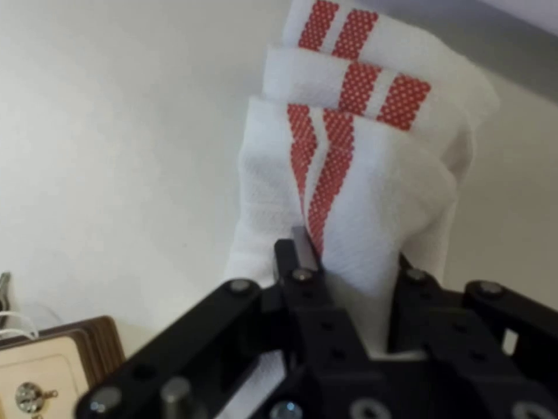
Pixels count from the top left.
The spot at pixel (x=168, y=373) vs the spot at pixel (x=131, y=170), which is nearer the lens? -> the spot at pixel (x=168, y=373)
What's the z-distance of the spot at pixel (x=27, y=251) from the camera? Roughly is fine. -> 22 cm
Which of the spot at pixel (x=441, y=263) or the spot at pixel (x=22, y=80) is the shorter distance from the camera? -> the spot at pixel (x=441, y=263)
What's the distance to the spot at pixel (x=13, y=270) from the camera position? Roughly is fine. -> 23 cm
